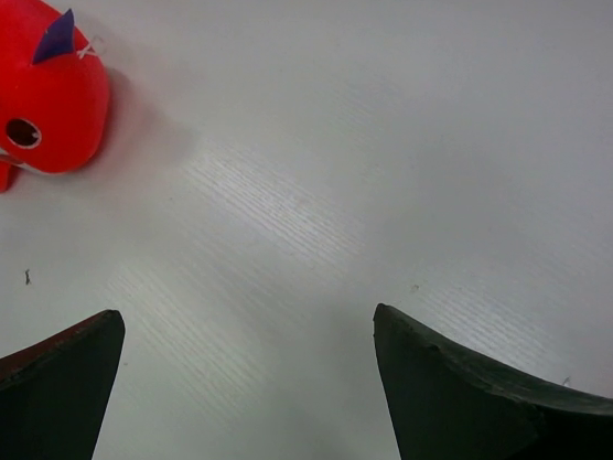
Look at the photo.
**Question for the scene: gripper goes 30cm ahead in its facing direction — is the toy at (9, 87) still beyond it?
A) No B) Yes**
A

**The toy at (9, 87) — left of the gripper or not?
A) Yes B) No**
A

